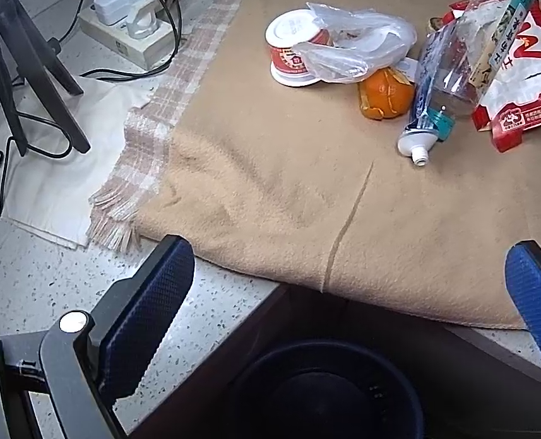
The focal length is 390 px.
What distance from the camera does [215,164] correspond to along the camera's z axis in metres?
0.307

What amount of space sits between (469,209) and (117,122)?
0.338m

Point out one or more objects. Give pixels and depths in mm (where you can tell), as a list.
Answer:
- small cup (285, 44): 328 mm
- toothpaste tube (426, 126): 280 mm
- tan blanket (407, 214): 288 mm
- red-and-white snack bag (527, 76): 282 mm
- dark blue bin (325, 403): 601 mm
- plastic bag (356, 44)

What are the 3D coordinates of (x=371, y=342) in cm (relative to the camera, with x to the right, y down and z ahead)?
(14.5, 19.5, 56.9)

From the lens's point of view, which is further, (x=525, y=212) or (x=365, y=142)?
(x=365, y=142)

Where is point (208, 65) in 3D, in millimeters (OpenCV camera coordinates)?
(-71, -160, 390)

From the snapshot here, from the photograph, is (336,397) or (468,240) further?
(336,397)

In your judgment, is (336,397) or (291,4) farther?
(336,397)

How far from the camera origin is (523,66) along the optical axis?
28.5cm

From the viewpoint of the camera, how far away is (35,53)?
27.5 cm

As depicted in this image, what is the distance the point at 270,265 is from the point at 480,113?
0.236m

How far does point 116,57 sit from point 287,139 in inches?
10.17

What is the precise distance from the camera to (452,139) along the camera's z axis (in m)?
0.322

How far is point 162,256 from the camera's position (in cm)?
10.4

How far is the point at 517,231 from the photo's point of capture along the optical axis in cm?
26.2

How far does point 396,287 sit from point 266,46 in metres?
0.290

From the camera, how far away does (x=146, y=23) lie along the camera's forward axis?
383mm

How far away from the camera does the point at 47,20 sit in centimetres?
48.8
